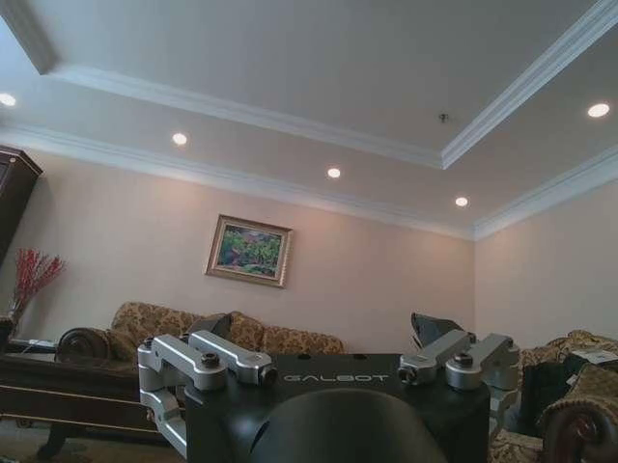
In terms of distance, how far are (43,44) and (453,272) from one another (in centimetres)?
427.1

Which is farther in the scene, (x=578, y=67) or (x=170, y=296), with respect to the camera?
(x=170, y=296)

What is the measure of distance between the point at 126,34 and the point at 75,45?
469mm

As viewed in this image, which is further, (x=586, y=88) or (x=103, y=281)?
(x=103, y=281)

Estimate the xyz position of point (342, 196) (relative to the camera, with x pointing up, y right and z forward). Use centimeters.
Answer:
(43.1, 42.8, 417.0)

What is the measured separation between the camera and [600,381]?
1370 millimetres

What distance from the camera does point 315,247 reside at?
396.0 centimetres

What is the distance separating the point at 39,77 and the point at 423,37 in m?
2.902

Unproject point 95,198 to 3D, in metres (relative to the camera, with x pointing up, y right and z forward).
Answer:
(0.363, -2.026, 3.653)

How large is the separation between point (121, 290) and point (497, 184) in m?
3.643

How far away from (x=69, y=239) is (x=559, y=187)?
4.476 m

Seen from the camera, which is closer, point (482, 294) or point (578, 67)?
point (578, 67)

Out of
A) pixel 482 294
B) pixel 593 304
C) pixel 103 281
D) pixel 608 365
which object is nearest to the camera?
pixel 608 365

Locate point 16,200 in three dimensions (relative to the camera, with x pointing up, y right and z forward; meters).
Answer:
(0.315, -2.544, 3.321)

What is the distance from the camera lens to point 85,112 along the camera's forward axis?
3325 mm

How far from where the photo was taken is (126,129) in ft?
11.526

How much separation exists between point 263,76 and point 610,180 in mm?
2758

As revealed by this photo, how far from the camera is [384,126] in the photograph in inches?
123.22

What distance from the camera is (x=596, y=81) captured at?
2268mm

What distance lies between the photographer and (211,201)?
388.9cm

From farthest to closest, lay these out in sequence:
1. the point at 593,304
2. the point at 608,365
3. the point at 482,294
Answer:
the point at 482,294 > the point at 593,304 > the point at 608,365

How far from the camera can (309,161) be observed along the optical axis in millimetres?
3603

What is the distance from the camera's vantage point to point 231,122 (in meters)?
3.173
